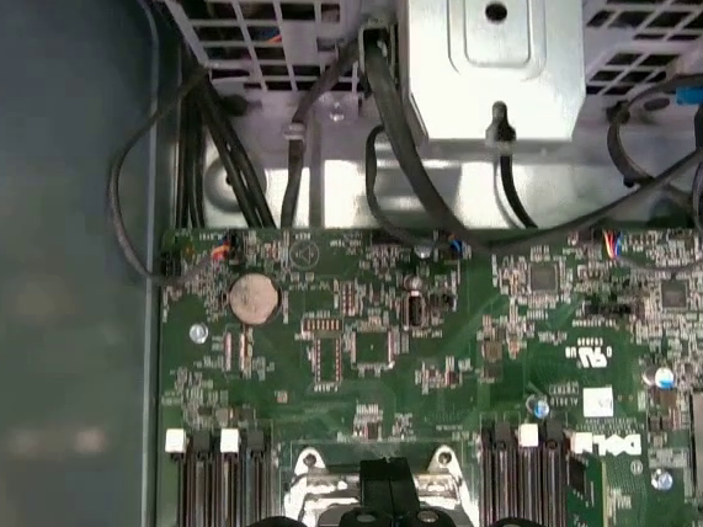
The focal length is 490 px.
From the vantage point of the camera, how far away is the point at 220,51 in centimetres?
18.7

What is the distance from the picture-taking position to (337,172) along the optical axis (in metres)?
0.226

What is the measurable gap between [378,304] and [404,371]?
0.030m

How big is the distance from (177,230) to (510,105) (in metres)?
0.143

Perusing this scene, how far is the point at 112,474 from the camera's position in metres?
0.165

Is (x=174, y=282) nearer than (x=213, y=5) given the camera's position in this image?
No

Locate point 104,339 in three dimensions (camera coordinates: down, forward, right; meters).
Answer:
(0.025, 0.163, -0.083)

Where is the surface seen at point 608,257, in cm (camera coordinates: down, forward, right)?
(-0.2, 21.0, 11.2)

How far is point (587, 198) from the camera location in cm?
22.5

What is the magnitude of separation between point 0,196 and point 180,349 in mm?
102

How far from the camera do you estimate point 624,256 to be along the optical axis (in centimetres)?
21.0

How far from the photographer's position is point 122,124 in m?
0.178

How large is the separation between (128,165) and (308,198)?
0.077 m

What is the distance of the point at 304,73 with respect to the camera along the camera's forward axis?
20.5 centimetres

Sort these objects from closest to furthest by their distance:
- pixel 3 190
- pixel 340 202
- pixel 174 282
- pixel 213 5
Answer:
pixel 3 190, pixel 213 5, pixel 174 282, pixel 340 202

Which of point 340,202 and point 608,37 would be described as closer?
point 608,37

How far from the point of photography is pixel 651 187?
0.195 metres

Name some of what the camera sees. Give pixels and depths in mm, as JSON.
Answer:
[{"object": "cpu cover", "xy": [315, 484], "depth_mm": 189}]
